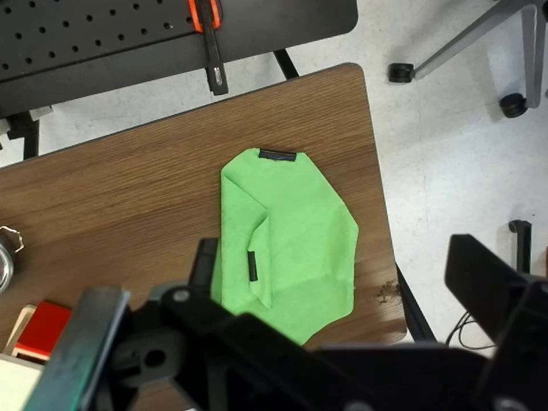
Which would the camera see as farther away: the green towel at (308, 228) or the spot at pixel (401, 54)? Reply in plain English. The spot at pixel (401, 54) is the more distant one.
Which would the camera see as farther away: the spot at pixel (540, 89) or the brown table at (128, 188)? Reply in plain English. The spot at pixel (540, 89) is the more distant one.
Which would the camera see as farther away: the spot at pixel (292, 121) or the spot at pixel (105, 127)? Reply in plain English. The spot at pixel (105, 127) is the more distant one.
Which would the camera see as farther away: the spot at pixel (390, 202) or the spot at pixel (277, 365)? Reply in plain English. The spot at pixel (390, 202) is the more distant one.
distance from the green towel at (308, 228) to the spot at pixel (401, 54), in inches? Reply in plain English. Roughly 32 in in a straight line.
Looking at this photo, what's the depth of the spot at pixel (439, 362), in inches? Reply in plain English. I'd estimate 4 in.
